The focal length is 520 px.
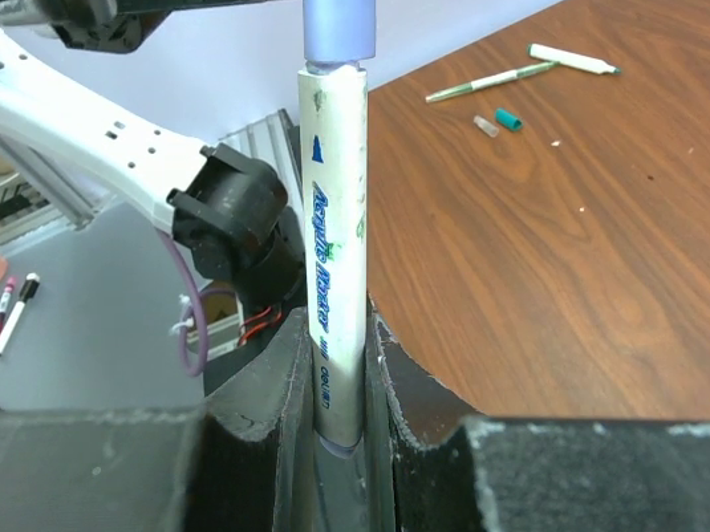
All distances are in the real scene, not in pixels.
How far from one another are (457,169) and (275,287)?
216mm

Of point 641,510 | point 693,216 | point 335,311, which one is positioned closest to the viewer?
point 641,510

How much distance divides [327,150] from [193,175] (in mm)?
319

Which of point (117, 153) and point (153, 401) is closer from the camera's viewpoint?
point (117, 153)

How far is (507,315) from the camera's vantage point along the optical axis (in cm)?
40.7

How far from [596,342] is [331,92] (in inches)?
13.50

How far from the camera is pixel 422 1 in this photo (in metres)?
0.622

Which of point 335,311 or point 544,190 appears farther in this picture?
point 544,190

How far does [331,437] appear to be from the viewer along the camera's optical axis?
12.2cm

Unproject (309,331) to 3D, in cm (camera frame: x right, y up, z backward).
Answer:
(-1.0, -1.5, -11.8)

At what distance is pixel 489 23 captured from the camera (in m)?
0.652

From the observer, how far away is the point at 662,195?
421 millimetres

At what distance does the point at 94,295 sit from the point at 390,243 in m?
0.351

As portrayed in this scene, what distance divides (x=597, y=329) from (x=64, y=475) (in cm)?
39.4

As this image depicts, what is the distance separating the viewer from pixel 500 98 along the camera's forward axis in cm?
56.2

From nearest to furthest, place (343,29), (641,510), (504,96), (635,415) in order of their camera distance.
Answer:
(641,510), (343,29), (635,415), (504,96)

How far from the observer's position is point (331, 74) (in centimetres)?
8.6

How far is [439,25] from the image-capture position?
649 millimetres

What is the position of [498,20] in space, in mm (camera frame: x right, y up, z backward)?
(180, 309, -651)

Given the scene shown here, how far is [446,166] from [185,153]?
0.261 meters

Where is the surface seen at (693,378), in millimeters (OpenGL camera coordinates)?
(215, -72, -334)

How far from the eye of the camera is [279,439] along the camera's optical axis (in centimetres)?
6.3

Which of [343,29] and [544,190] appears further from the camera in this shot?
[544,190]
